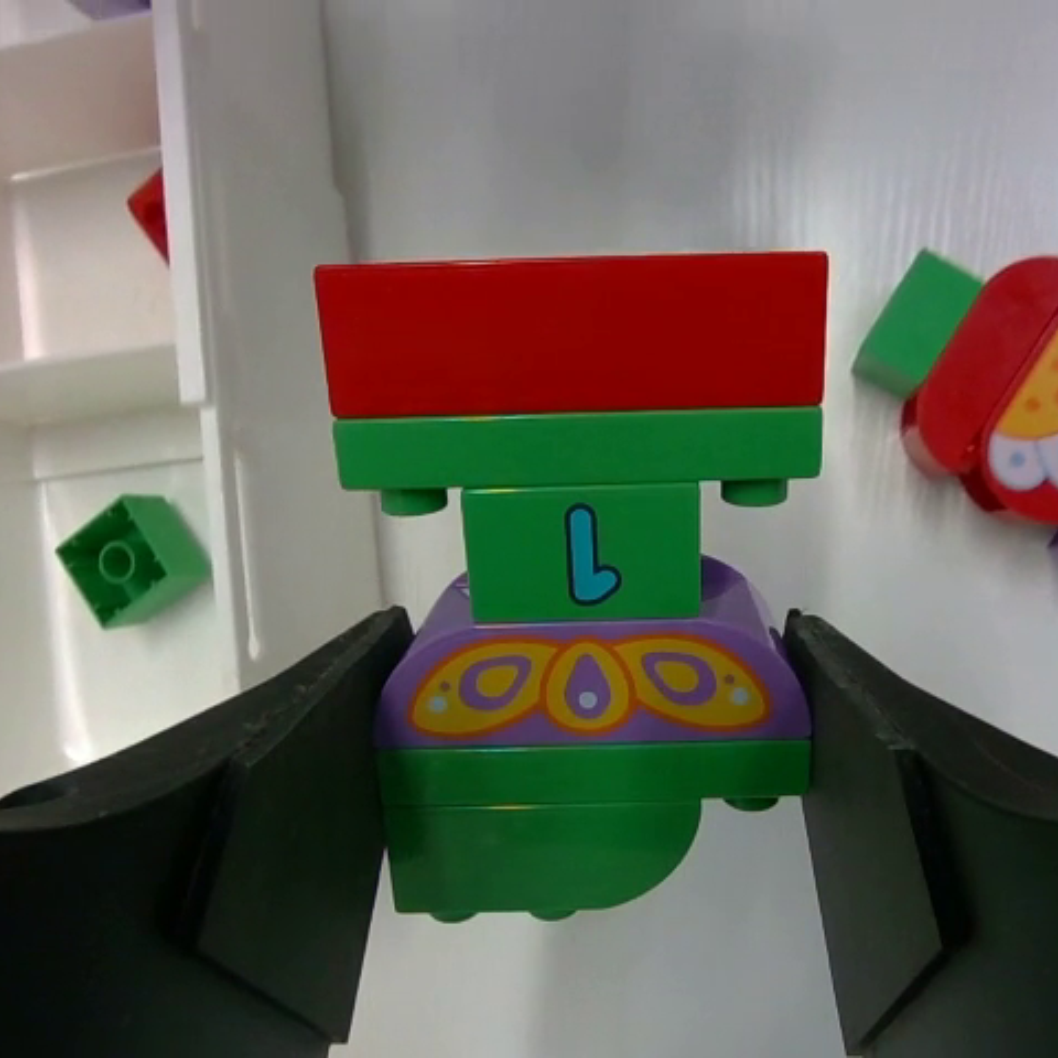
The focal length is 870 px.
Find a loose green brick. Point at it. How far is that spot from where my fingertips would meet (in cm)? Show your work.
Where the fingertips would meet: at (597, 637), depth ≈ 14.9 cm
Loose green brick: at (128, 558), depth ≈ 28.7 cm
Forward = object depth - fingertip depth = 28.7 - 14.9 = 13.8 cm
Right of the fingertips ≈ -16.3 cm
Down from the fingertips ≈ -0.9 cm
Straight-line distance = sqrt(forward^2 + right^2 + down^2) = sqrt(13.8^2 + (-16.3)^2 + (-0.9)^2) = 21.4 cm
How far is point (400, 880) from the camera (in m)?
0.126
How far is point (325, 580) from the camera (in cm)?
24.2
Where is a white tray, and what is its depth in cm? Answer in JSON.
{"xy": [254, 331], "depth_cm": 21.6}
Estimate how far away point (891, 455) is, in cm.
25.9
